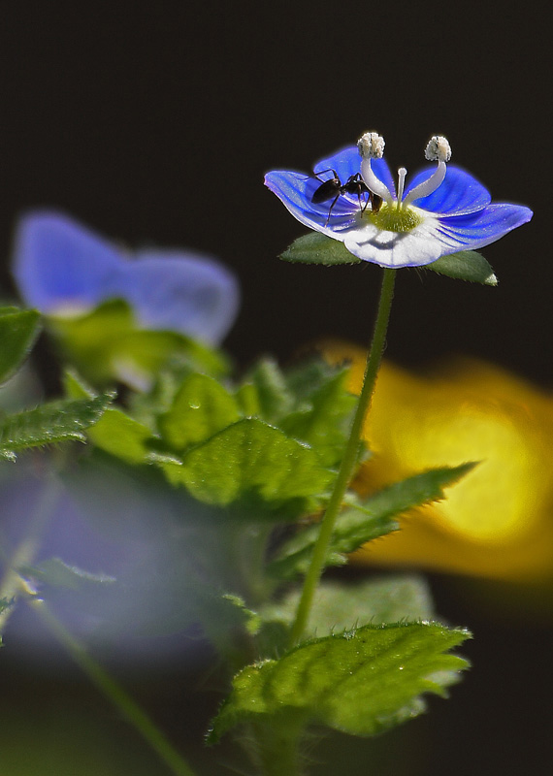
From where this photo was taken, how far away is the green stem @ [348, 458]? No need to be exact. Roughly 5 centimeters.
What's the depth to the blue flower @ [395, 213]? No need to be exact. The camera is 6 centimeters from the blue flower @ [395, 213].
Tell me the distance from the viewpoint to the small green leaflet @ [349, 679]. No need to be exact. Approximately 5 centimeters.
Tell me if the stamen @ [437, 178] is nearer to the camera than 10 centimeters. Yep
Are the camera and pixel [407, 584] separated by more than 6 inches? Nope
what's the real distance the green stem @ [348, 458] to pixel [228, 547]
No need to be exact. About 1 centimeter.
